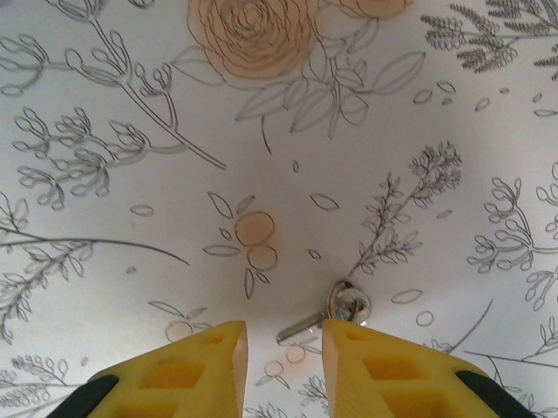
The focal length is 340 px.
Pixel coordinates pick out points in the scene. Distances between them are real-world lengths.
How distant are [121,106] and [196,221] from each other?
4.1cm

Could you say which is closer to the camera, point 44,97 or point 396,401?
point 396,401

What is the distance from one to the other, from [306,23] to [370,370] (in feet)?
0.32

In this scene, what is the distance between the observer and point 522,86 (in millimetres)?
115

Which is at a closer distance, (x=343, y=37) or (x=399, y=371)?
(x=399, y=371)

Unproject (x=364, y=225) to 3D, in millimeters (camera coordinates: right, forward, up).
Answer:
(28, 114, -5)

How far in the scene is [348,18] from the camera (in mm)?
106

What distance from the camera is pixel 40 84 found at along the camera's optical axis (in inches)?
3.87

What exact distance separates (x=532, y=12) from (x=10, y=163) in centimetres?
17.2

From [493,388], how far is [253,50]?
0.10 metres

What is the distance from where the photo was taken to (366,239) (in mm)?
115

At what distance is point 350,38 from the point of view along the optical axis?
10.7 cm

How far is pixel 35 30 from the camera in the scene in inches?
3.80

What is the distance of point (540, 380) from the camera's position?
0.425 feet

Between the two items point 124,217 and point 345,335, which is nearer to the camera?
point 345,335

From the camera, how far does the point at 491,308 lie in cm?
12.4

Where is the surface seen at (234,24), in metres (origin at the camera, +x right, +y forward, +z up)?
(-0.014, 0.102, 0.056)

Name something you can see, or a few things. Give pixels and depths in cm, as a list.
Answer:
- small silvery key [336, 307]: 11.6 cm
